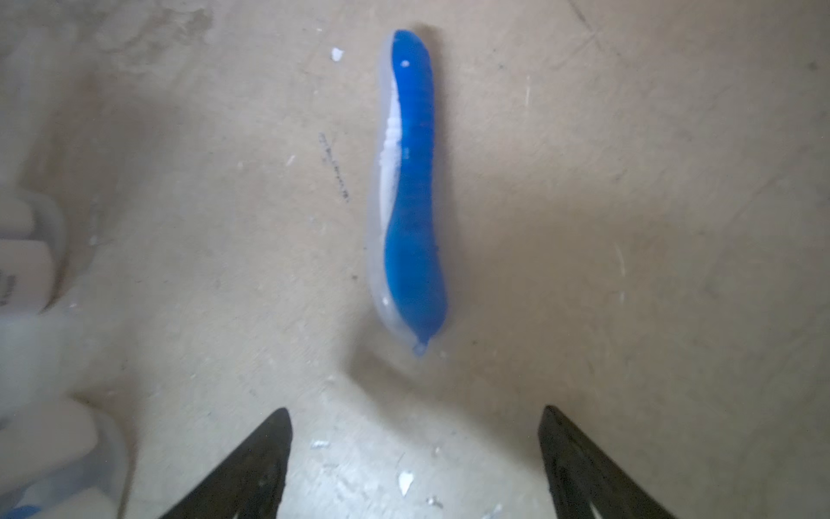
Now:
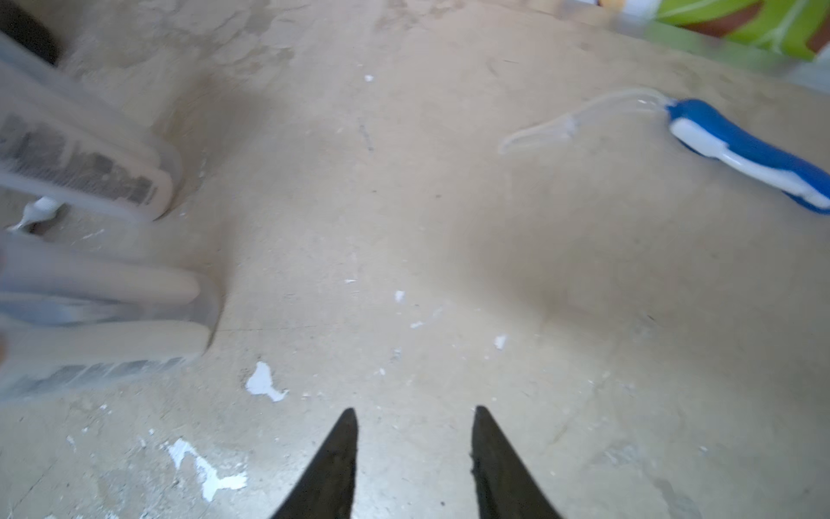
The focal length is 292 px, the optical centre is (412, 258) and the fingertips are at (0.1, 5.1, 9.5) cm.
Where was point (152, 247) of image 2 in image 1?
[39, 355]
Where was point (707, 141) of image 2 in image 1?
out of view
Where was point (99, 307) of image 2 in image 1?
out of view
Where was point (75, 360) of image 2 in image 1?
out of view
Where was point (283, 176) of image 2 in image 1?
[206, 246]
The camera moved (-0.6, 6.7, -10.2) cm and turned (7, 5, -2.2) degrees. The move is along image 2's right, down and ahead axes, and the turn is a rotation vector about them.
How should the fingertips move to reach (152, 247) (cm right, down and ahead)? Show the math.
Match in image 1: (39, 355)
Lens distortion: small
Without the rotation = (39, 355) rotated by (-7, -5, 2.2) degrees = (-65, 395)
Shift in x = -65 - 152 = -217 px
Pixels from centre = -65 - 412 = -477 px
Depth = (focal length · move right - pixels from centre · move ahead) / shift = (292 · (-0.6) - (-477) · (-10.2)) / (-217) = (-175.2 - 4865.4) / (-217) = -5040.6 / (-217) = 23.2 cm
Right of the camera = (x - centre x) · depth / focal length = (152 - 412) · 23.2 / 292 = -20.7 cm
Down from the camera = (y - centre y) · depth / focal length = (247 - 258) · 23.2 / 292 = -0.9 cm
Offset = (right, down, depth) - fingertips = (-20.7, -0.9, 23.2) - (0.1, 5.1, 9.5) = (-20.8, -6.0, 13.7) cm
Between the fingers? no
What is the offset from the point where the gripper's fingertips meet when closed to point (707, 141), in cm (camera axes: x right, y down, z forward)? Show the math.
Match in image 1: out of view, so can't triangulate
Depth by eye ≈ 18.1 cm
Right of the camera ≈ 18.3 cm
Down from the camera ≈ -6.8 cm
Offset = (right, down, depth) - fingertips = (18.3, -6.8, 18.1) - (0.1, 5.1, 9.5) = (18.2, -11.9, 8.6) cm
Between the fingers? no
